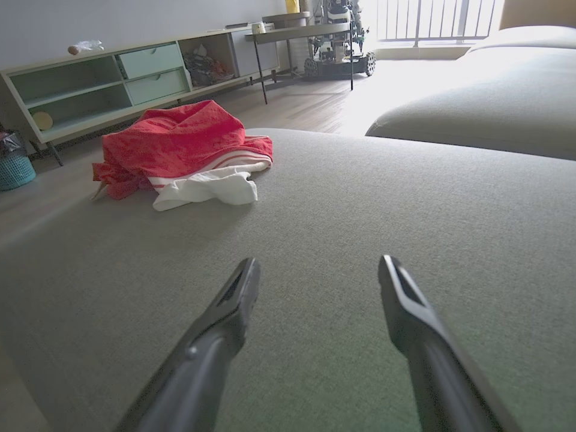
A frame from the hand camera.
Guess how far the spot at (92, 105) is from the lens. Give it in meters.
Answer: approximately 2.14 meters
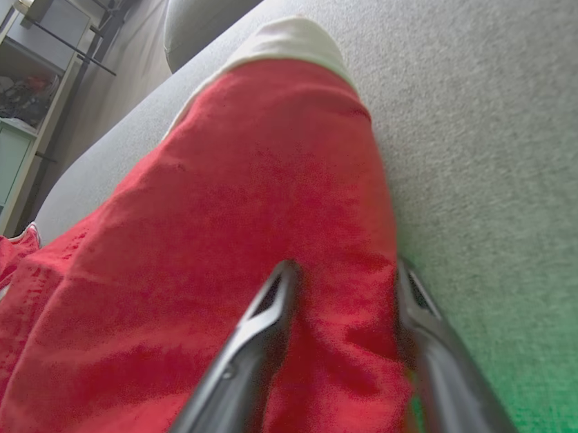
Guess how far the spot at (32, 73) is from the lens. Give it in meters.
Answer: approximately 2.30 meters
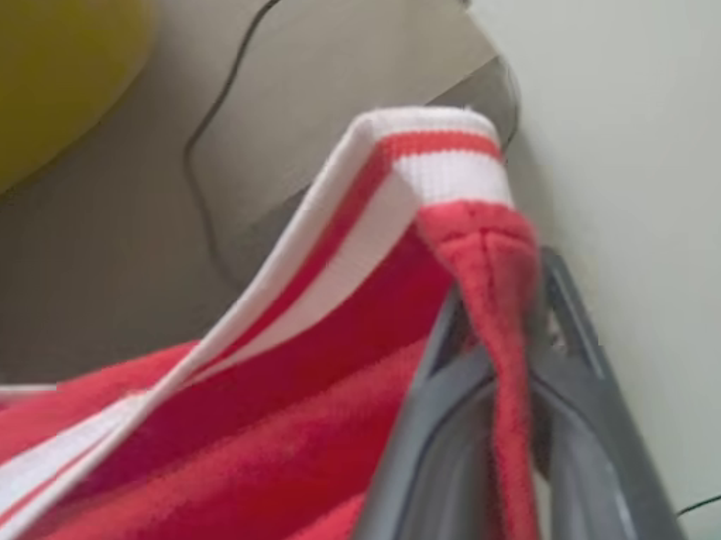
Guess how far the spot at (254, 133) is from the lens. Give it in meters.
Answer: approximately 0.69 meters
